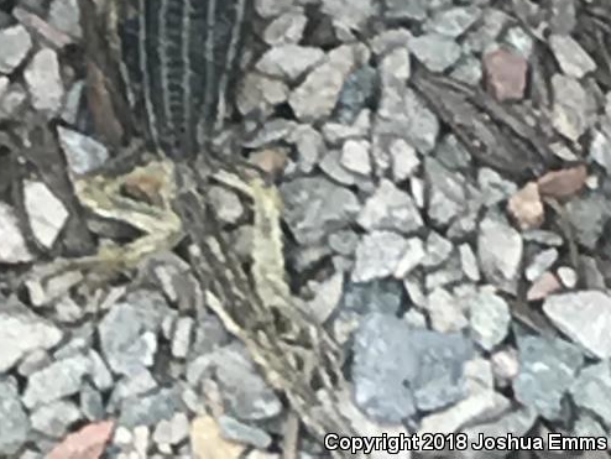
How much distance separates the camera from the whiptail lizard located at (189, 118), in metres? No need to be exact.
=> Somewhere near 0.47 metres.
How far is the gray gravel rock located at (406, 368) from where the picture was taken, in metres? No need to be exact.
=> It's roughly 0.46 metres from the lens.
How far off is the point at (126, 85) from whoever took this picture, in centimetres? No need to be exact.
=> Its depth is about 47 centimetres.
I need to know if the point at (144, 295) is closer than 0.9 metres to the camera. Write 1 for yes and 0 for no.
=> 1
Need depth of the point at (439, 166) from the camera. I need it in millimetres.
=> That's 473 millimetres.
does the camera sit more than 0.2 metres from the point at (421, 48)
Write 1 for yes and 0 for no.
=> 1
